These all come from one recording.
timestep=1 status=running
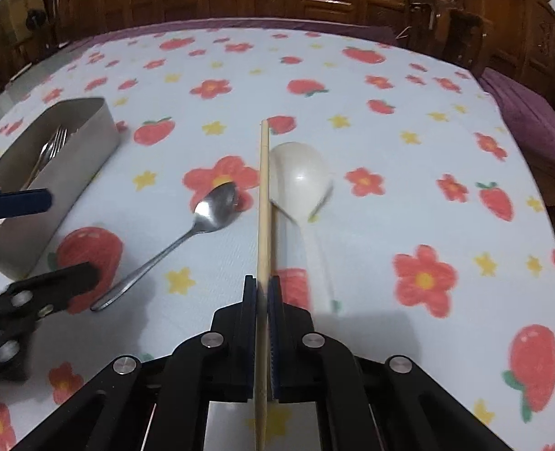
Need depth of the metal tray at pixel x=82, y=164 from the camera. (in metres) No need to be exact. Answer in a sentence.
The depth is 0.22 meters.
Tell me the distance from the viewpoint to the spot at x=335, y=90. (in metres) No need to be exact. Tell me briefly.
About 0.33 meters from the camera.
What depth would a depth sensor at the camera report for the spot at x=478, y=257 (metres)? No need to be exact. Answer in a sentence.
Its depth is about 0.19 meters.
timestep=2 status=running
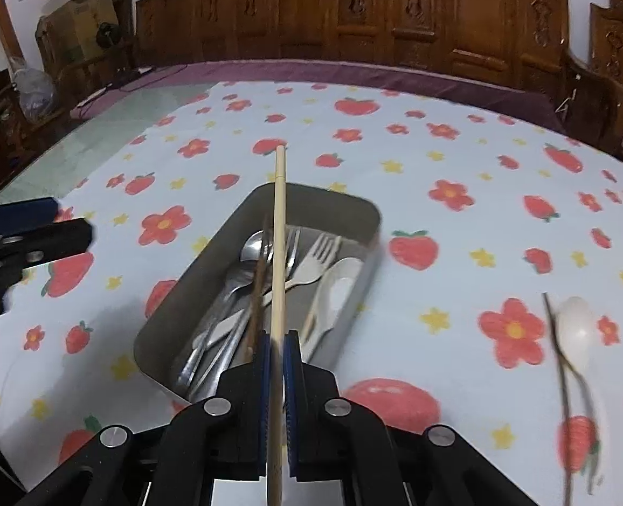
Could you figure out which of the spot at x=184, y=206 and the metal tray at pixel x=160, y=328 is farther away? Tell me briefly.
the spot at x=184, y=206
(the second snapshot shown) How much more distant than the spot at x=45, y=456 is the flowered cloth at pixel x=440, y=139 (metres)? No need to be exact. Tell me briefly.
Approximately 0.28 meters.
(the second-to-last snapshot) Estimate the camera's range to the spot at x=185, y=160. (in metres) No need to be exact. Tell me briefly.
Roughly 0.25 meters from the viewpoint.
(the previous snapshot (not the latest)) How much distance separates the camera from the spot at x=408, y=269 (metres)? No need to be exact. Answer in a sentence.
It's 0.19 meters away.
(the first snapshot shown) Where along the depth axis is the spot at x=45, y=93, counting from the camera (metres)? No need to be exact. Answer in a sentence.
That's 0.41 meters.
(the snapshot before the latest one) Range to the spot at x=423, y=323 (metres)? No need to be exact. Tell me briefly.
About 0.16 meters.
